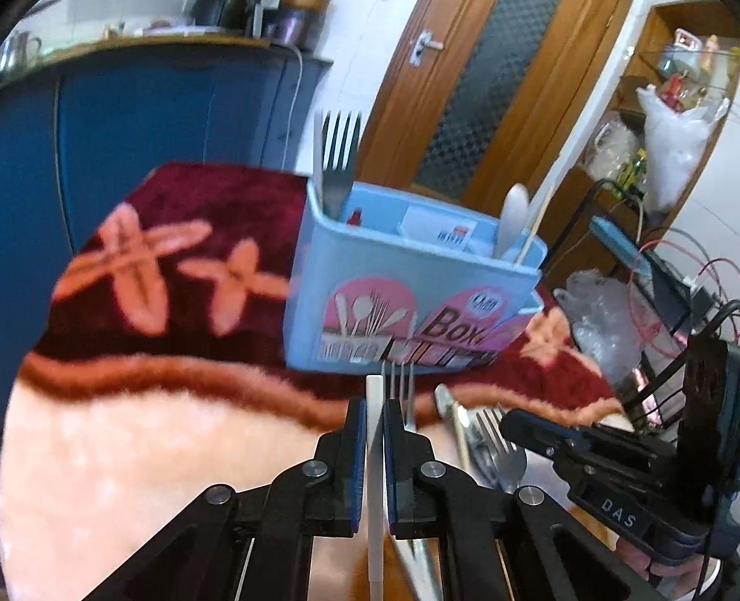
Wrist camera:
1. Tell me the distance from the viewpoint to the surface at (605, 501). (in inches) Tell me briefly.
The surface at (605, 501) sits about 3.4 inches away.
2. what depth is the surface at (363, 389) at
(in inches) Tell me briefly.
8.0 inches from the camera.
3. Depth reading at the surface at (530, 265), in inches? Tell me briefly.
Roughly 9.6 inches.
4. Tell me how far it is between the surface at (363, 389) and the surface at (449, 73). (in inches) Tell me briefly.
~53.7 inches
5. How far does the surface at (120, 287) lie from the point of view of this shot, in inches? Tell me briefly.
It's about 7.4 inches away.
